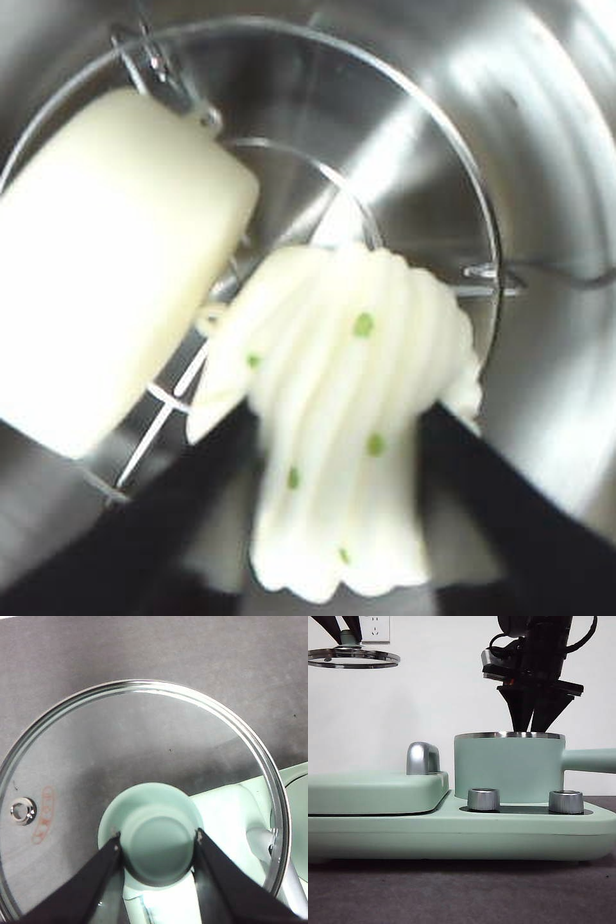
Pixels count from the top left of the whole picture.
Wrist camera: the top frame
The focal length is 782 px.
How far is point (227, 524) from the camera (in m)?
0.096
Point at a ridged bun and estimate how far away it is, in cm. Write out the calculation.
Location: (346, 411)
Opposite edges: (287, 591), (379, 249)
Size in the image = √((379 − 287)² + (591 − 249)²) = 354 px
Real size ≈ 5.1 cm
Depth = focal length × real size ÷ size in the image = 782 × 5.1 ÷ 354 = 11.3 cm
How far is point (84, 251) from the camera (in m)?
0.124
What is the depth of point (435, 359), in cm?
11.4
